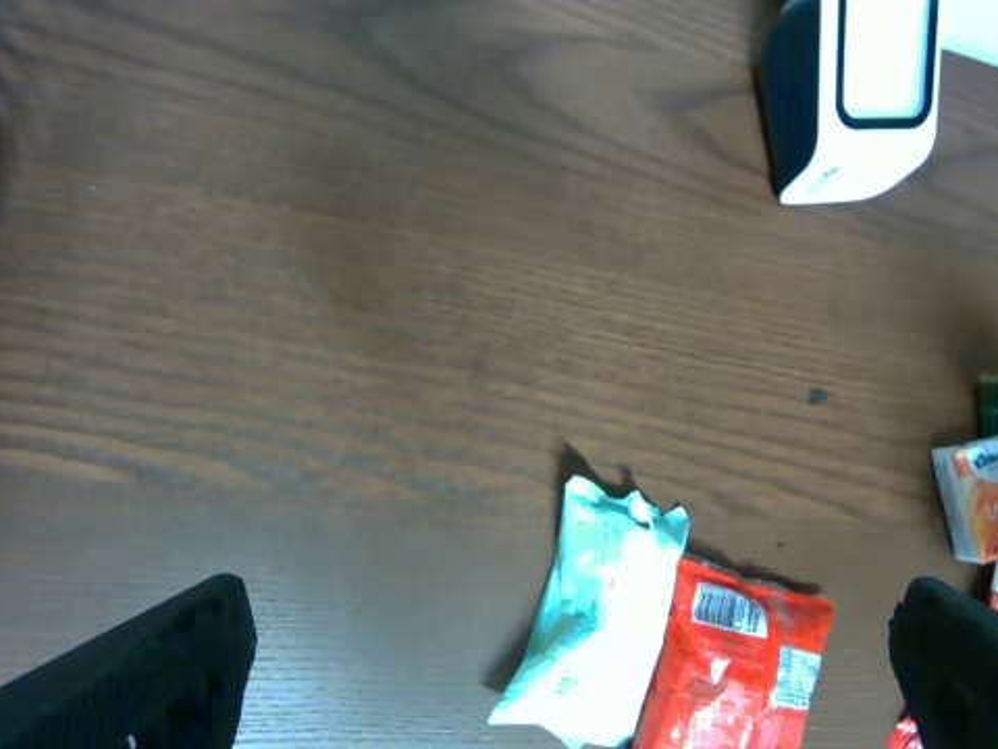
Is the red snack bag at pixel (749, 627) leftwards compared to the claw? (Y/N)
N
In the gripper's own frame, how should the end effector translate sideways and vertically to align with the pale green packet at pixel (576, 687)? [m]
It's 0.006 m right and 0.216 m down.
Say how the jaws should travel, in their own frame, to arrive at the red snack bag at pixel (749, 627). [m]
You'd move 0.099 m right, 0.211 m down and 0.197 m forward.
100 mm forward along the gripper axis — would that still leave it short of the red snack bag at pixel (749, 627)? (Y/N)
Y
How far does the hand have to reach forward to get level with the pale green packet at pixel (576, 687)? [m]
Roughly 0.163 m ahead of the tips.
